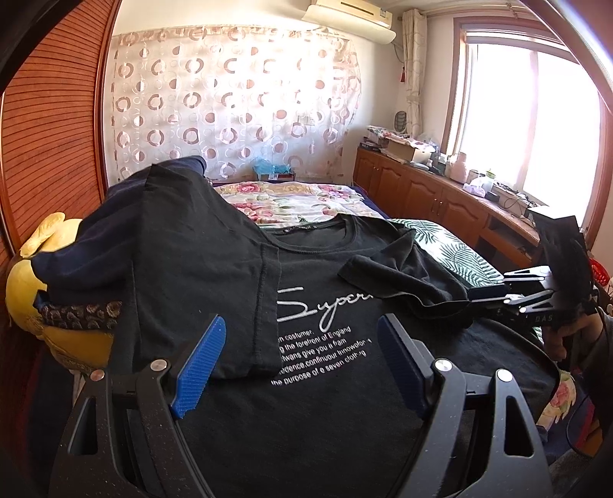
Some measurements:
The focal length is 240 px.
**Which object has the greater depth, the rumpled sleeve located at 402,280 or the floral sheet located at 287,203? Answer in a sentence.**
From the camera's viewpoint, the farther of the rumpled sleeve located at 402,280 and the floral sheet located at 287,203 is the floral sheet.

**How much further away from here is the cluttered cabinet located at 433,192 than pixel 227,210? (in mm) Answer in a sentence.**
Along the optical axis, the cluttered cabinet located at 433,192 is offset behind pixel 227,210 by 1099 millimeters.

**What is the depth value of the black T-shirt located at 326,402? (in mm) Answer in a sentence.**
Relative to the camera, the black T-shirt located at 326,402 sits at a depth of 163 millimeters.

